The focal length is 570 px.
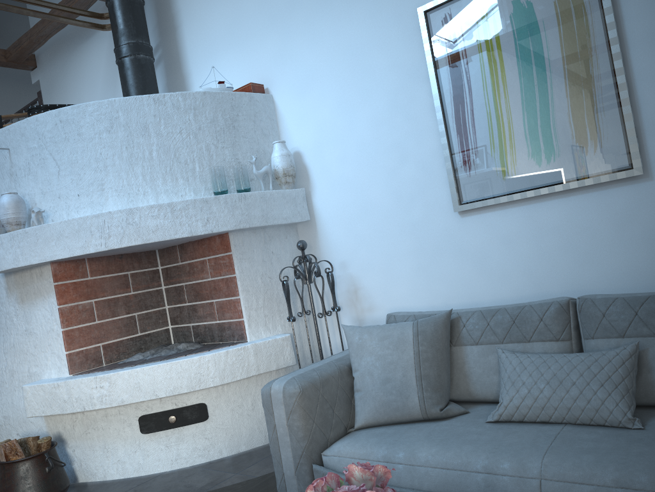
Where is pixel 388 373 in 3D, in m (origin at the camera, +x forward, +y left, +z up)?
(2.48, -0.27, -0.56)

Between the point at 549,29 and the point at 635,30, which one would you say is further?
the point at 549,29

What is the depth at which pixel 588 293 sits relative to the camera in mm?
2859

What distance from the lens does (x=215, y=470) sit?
331 centimetres

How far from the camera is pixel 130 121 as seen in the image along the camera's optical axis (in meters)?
3.53

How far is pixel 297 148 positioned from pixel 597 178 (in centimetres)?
197

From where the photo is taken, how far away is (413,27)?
331 cm

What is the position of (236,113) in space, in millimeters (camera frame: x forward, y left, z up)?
(3806, 612, 886)

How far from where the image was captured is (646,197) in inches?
105

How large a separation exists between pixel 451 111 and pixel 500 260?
87 centimetres

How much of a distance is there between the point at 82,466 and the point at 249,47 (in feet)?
9.95

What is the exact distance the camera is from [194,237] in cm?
356

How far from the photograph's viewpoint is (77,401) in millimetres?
3372

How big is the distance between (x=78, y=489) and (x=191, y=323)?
3.96ft

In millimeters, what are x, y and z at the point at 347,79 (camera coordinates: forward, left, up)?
(3631, -129, 1062)

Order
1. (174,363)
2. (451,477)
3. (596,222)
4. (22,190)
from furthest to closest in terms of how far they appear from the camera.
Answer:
(22,190) > (174,363) > (596,222) > (451,477)

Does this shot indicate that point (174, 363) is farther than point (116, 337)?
No

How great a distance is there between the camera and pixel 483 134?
10.1 feet

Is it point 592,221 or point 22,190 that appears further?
point 22,190

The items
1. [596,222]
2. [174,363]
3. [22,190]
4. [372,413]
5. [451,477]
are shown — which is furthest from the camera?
[22,190]

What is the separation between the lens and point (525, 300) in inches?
120

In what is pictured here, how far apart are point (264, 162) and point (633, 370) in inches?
103

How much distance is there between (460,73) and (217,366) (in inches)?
86.7
